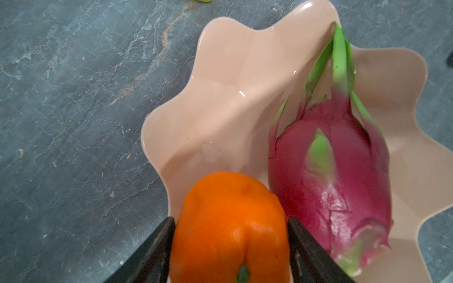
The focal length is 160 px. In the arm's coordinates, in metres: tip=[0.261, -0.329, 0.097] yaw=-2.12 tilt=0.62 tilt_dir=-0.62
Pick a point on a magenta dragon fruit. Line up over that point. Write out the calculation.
Magenta dragon fruit: pixel (331, 171)
Spot straight below the gripper: (227, 229)
Error right in the image ≈ 0.067 m
Error up in the image ≈ 0.030 m
Image right, in the arm's axes = (cos(yaw), sin(yaw)) = (cos(-2.12), sin(-2.12)) = (-0.522, -0.853)
Image up, in the arm's axes = (-sin(yaw), cos(yaw)) = (0.853, -0.522)
Move = error right · image right + error up · image up = 0.067 · (-0.522, -0.853) + 0.030 · (0.853, -0.522) = (-0.009, -0.073) m
Goal = tip + move = (0.261, -0.329) + (-0.009, -0.073) = (0.252, -0.402) m
Distance to move = √((-0.009)² + (-0.073)²) = 0.074 m
Lined up to begin with (within 0.02 m)? 0.074 ≥ 0.02, so no
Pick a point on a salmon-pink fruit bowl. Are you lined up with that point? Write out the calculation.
Salmon-pink fruit bowl: pixel (220, 61)
Spot straight below the gripper: (227, 229)
Error right in the image ≈ -0.003 m
Error up in the image ≈ 0.124 m
Image right, in the arm's axes = (cos(yaw), sin(yaw)) = (cos(-2.12), sin(-2.12)) = (-0.522, -0.853)
Image up, in the arm's axes = (-sin(yaw), cos(yaw)) = (0.853, -0.522)
Move = error right · image right + error up · image up = -0.003 · (-0.522, -0.853) + 0.124 · (0.853, -0.522) = (0.107, -0.062) m
Goal = tip + move = (0.261, -0.329) + (0.107, -0.062) = (0.368, -0.391) m
Distance to move = √(0.107² + (-0.062)²) = 0.124 m
Lined up (within 0.02 m)? 0.124 ≥ 0.02, so no
